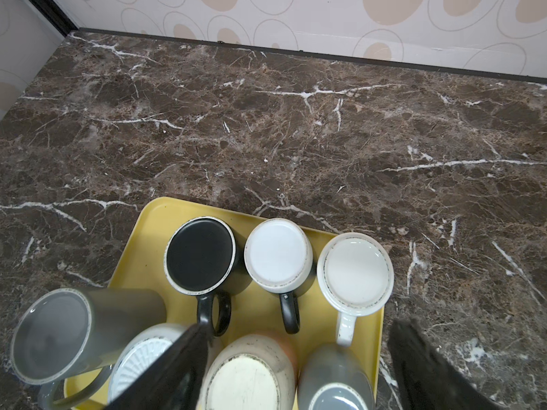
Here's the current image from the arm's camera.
To place the mug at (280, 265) at the yellow tray at (166, 212), the robot would have to move it horizontally to the left in the image.
To be in the horizontal centre of the wrist-camera image, the handle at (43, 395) would need to be nudged to the right.
From the white cup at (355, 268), the jaws are off to the left as seen in the photo.
In image terms, the vertical direction the handle must move to reach the mug is up.
